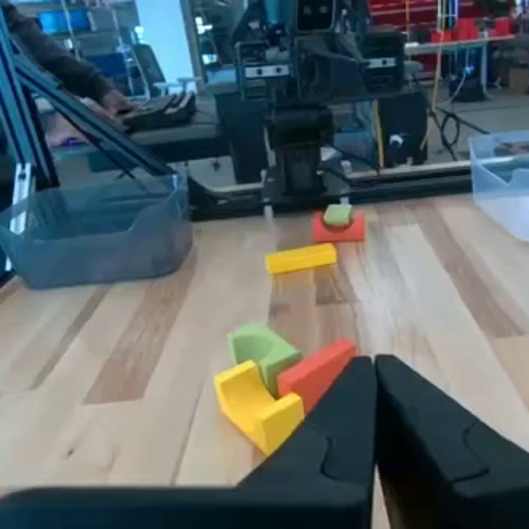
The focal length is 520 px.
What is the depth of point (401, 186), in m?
0.743
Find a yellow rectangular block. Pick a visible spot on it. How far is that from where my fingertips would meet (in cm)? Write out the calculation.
Where the fingertips would meet: pixel (372, 382), depth ≈ 10.9 cm
Yellow rectangular block: pixel (290, 261), depth ≈ 55.4 cm
Forward = object depth - fingertip depth = 55.4 - 10.9 = 44.5 cm
Right of the fingertips ≈ -4.4 cm
Down from the fingertips ≈ -5.3 cm
Total distance = √(forward² + right² + down²) = √(44.5² + (-4.4)² + (-5.3)²) = 45.0 cm
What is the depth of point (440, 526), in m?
0.061
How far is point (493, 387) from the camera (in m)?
0.353
